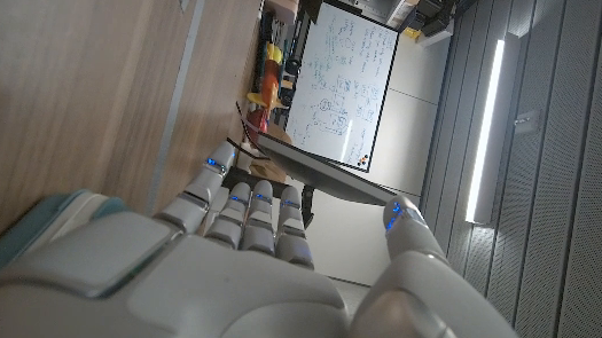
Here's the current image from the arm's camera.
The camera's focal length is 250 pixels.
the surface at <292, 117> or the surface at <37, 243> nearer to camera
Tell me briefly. I'd say the surface at <37, 243>.
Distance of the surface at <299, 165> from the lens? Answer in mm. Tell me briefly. It's roughly 555 millimetres from the lens.
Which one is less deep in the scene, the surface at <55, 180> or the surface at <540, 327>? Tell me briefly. The surface at <55, 180> is closer.
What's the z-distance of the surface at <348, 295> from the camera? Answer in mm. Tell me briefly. Estimated at 1891 millimetres.
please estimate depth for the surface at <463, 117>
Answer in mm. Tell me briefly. 2087 millimetres or so.
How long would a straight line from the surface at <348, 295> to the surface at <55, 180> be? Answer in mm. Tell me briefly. ~2031 millimetres
